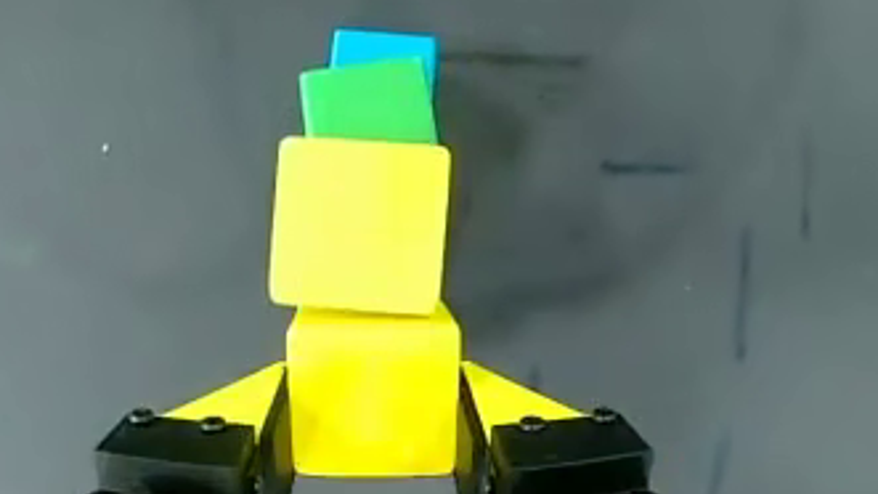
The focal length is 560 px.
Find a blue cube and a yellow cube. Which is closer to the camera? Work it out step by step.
Blue cube: at (356, 46), depth: about 16.0 cm
Yellow cube: at (362, 205), depth: about 9.7 cm
Depths: 9.7 < 16.0
Closer to the camera: yellow cube
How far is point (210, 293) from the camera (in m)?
0.184
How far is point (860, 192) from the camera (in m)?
0.177
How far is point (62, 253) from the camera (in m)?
0.188
